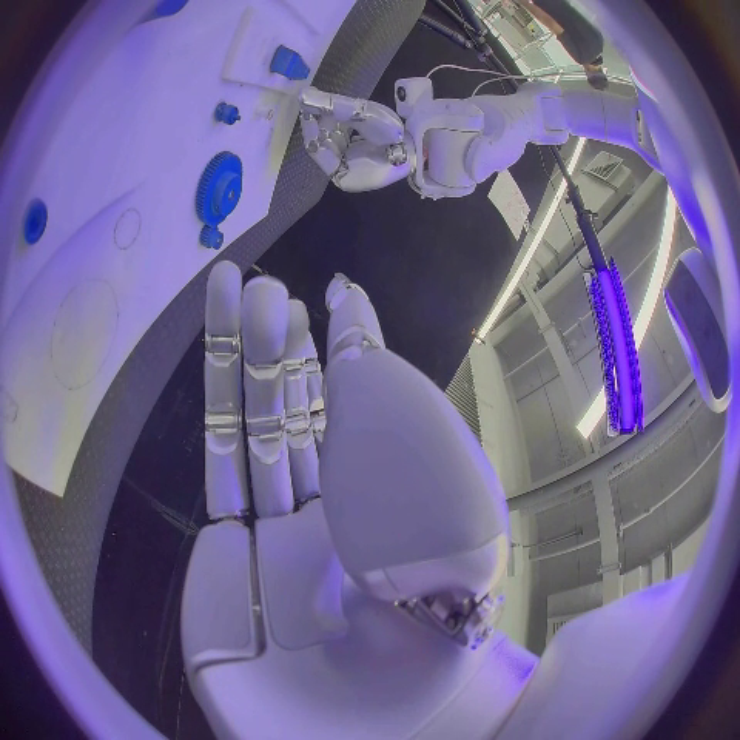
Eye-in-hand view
* **depth of the spot at column 306, row 295:** 0.94 metres.
* **nearest to cam (the spot at column 296, row 202|the spot at column 535, row 464):** The spot at column 296, row 202.
* **distance camera to the spot at column 466, row 259:** 0.93 metres.
* **measured depth of the spot at column 267, row 185:** 0.25 metres.
* **additional distance the spot at column 523, row 390 beyond the spot at column 316, row 324:** 1.39 metres.
* **estimated 3D distance, the spot at column 296, row 202 to the spot at column 316, row 324:** 0.54 metres.
